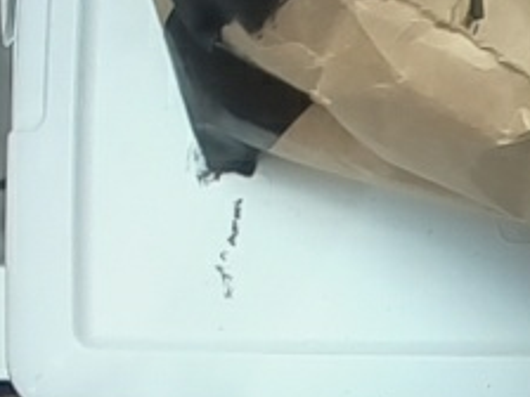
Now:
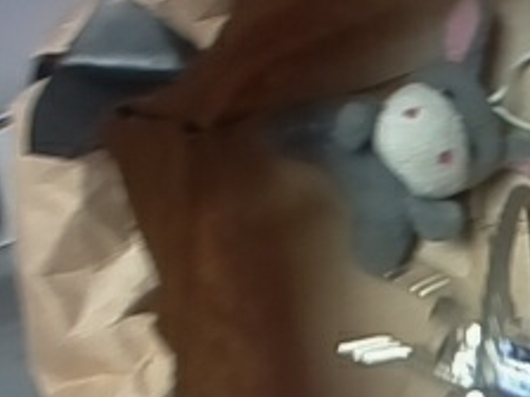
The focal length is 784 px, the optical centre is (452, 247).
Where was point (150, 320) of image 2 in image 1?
out of view
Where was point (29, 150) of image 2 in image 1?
out of view
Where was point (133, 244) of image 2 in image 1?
out of view
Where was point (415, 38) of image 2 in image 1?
out of view
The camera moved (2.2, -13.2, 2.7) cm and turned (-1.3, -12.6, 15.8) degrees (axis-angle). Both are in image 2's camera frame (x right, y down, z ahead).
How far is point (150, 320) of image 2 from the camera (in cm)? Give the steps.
Match in image 1: out of view, so can't triangulate
Depth by eye ~ 16.4 cm
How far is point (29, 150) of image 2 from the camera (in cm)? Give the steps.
Match in image 1: out of view, so can't triangulate
Depth by eye ~ 15.5 cm
